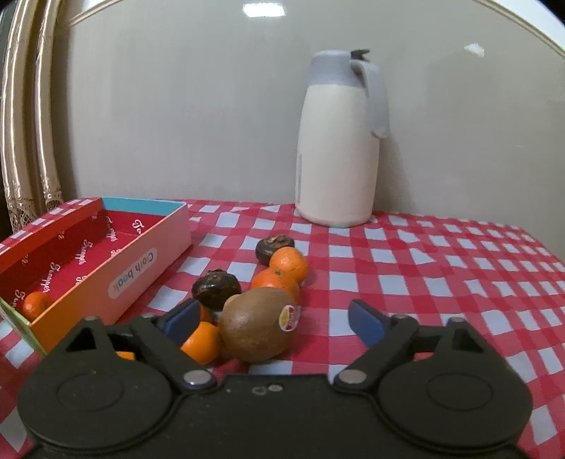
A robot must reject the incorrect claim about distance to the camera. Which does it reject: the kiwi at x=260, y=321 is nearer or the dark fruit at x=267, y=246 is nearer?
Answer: the dark fruit is nearer
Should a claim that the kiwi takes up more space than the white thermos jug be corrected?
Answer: yes
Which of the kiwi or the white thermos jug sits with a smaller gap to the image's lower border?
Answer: the kiwi
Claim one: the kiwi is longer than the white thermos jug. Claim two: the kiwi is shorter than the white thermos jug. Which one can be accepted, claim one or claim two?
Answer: claim two
